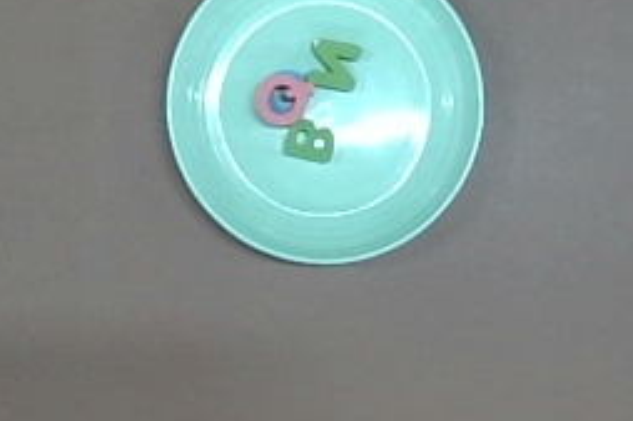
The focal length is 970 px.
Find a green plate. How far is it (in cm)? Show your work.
Position in the image: (325, 88)
Opposite edges: (168, 104), (482, 104)
Size in pixels = 482 - 168 = 314 px
True size ≈ 19.7 cm
Distance from the camera = focal length * true size / size in pixels = 970 * 19.7 / 314 = 60.9 cm
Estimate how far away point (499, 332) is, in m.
0.637
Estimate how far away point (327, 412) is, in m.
0.640
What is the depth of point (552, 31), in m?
0.624
